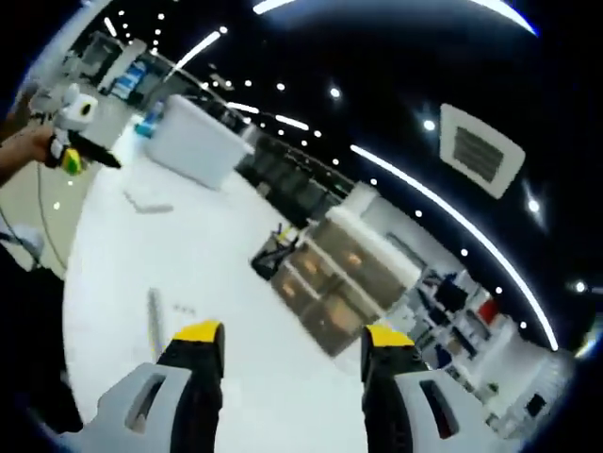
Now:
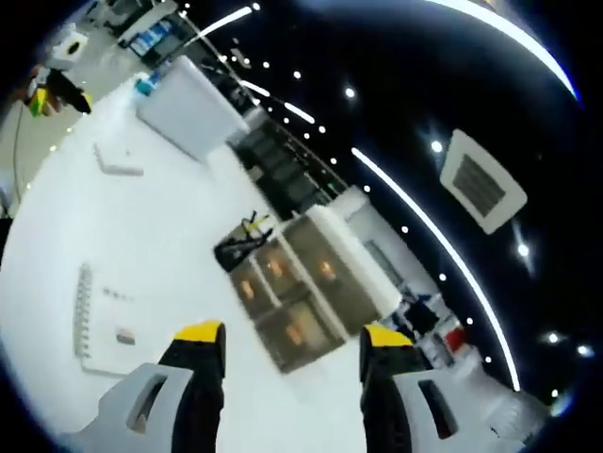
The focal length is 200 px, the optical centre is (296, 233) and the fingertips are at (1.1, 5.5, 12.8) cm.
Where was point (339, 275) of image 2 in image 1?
[365, 262]
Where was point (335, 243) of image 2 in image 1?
[358, 237]
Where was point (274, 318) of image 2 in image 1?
[315, 310]
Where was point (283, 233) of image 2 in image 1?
[310, 237]
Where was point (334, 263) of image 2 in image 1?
[359, 253]
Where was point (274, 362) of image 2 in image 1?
[322, 349]
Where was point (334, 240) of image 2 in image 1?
[357, 234]
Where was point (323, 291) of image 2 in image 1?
[355, 278]
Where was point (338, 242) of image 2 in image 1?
[361, 235]
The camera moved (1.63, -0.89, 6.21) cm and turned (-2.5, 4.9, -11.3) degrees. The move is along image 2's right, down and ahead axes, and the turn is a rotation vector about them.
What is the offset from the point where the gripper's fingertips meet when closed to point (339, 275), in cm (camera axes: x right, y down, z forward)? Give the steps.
In image 1: (365, 262)
Lens distortion: too large to triangulate
Depth by eye ≈ 30.4 cm
Right of the camera ≈ 6.8 cm
Down from the camera ≈ 6.5 cm
Offset = (right, down, depth) - fingertips = (6.8, 6.5, 30.4) - (1.1, 5.5, 12.8) = (5.7, 1.0, 17.6) cm
Would the fingertips close on that exact spot? no
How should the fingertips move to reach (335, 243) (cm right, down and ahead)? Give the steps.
In image 1: (358, 237)
Lens distortion: small
Without the rotation = (358, 237) rotated by (2.5, -4.9, 11.3) degrees = (339, 238)
Parallax in y = 238 - 243 = -5 px, too small to triangulate
Depth by eye ≈ 32.1 cm
Right of the camera ≈ 6.4 cm
Down from the camera ≈ 1.5 cm
Offset = (right, down, depth) - fingertips = (6.4, 1.5, 32.1) - (1.1, 5.5, 12.8) = (5.3, -4.0, 19.3) cm
Would the fingertips close on that exact spot? no
